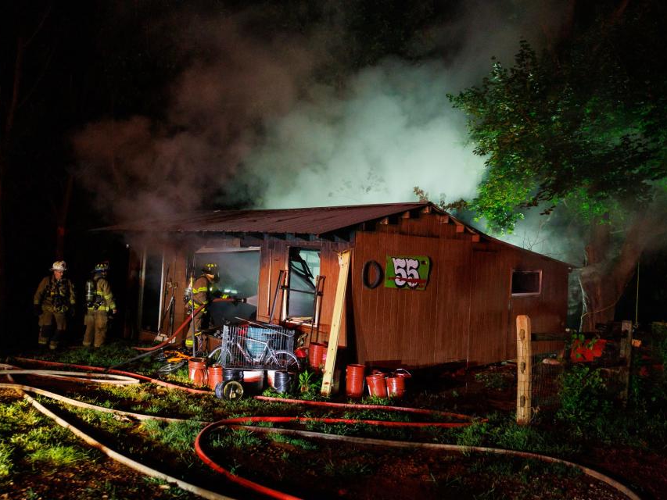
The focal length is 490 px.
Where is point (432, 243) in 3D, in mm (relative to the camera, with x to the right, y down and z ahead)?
(2118, -142, 10557)

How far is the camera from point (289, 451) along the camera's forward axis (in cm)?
579

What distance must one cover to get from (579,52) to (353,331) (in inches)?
490

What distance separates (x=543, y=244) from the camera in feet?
78.2

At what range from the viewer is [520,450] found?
19.5 feet

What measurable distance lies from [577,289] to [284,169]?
610 inches

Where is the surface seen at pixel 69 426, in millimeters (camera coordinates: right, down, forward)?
(-3286, 2209, 6044)

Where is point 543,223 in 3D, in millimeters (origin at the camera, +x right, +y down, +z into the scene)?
(9716, -1209, 22747)

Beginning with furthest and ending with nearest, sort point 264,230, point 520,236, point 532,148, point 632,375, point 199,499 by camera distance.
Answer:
point 520,236, point 532,148, point 264,230, point 632,375, point 199,499

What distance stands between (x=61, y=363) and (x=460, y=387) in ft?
26.7

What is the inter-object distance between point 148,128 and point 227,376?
13370 mm

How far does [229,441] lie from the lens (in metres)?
5.83

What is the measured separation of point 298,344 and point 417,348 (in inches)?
97.8

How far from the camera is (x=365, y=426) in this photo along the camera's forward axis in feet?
21.9

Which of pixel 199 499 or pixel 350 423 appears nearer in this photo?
pixel 199 499

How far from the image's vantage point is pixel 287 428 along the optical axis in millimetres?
6495

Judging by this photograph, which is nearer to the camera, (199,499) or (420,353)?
(199,499)

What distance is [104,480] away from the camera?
15.6 ft

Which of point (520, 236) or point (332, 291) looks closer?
point (332, 291)

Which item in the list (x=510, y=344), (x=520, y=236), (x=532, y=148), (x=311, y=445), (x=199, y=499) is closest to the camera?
(x=199, y=499)

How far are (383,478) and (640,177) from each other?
13.2m

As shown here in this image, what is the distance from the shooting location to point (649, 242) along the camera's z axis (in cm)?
1602

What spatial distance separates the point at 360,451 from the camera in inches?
229
